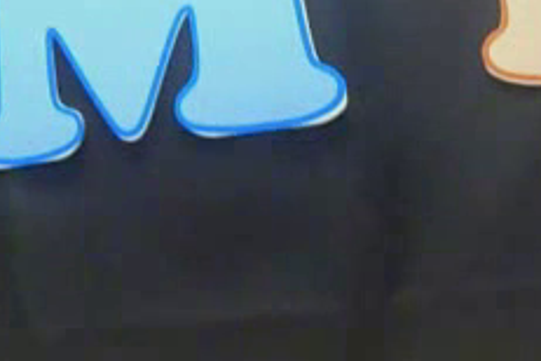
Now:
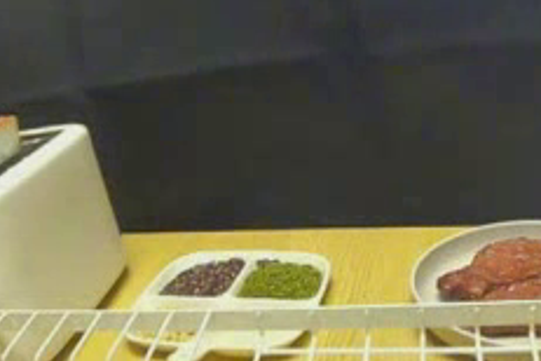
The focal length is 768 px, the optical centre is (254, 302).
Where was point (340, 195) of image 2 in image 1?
out of view
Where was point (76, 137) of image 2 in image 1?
out of view
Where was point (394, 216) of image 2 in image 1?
out of view
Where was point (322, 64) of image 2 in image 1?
out of view
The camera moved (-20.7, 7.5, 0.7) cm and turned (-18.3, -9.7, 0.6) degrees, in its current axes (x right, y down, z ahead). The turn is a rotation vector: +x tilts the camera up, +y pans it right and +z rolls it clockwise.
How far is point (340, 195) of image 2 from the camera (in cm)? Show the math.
In image 1: out of view, so can't triangulate
Depth ≈ 77.0 cm
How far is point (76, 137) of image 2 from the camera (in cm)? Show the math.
In image 1: out of view, so can't triangulate
Depth ≈ 64.5 cm
